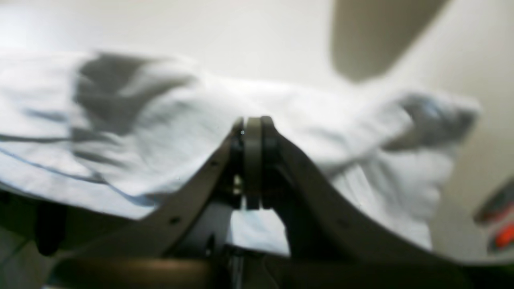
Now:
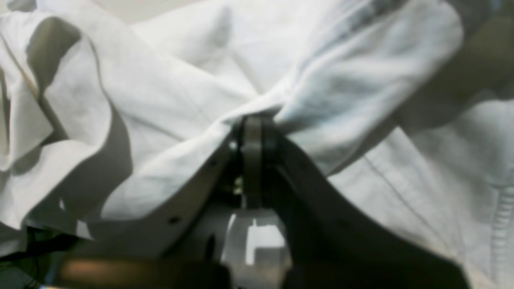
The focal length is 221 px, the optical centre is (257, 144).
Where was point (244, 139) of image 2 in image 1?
on the gripper
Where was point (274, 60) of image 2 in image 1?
[308, 118]
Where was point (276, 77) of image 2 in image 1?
[308, 127]
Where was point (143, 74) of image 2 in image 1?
[228, 106]
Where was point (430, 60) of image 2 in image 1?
[378, 136]
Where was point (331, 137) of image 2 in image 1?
[332, 163]
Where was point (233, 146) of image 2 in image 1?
on the gripper
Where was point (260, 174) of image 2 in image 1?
on the gripper
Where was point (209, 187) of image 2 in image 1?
on the gripper
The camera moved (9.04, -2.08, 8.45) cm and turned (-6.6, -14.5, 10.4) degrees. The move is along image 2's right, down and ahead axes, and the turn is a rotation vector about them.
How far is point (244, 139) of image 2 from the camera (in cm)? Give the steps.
Same point in image 1: it moves with the camera, so can't triangulate
Depth ≈ 9.6 cm
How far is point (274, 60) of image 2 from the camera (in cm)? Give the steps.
Same point in image 1: (308, 118)
Lens distortion: small
Without the rotation = (308, 118) rotated by (6.6, 14.5, -10.4) degrees = (365, 72)
Shift in x = 365 - 274 = 91 px
Pixels from centre = 365 - 257 = 108 px
Depth = (focal length · move right - pixels from centre · move ahead) / shift = (221 · 9.04 - 108 · 8.45) / 91 = (1997.84 - 912.6) / 91 = 1085.24 / 91 = 11.9 cm
